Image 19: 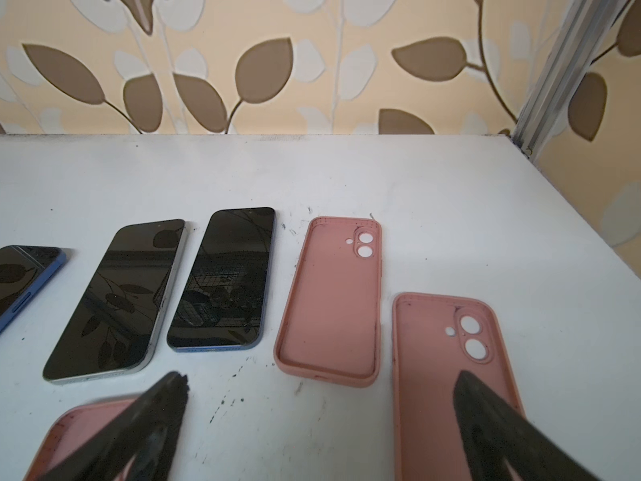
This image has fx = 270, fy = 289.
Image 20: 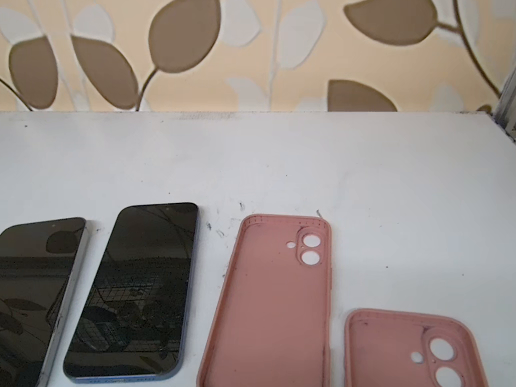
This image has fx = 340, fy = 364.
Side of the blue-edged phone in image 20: left.
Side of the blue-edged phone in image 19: left.
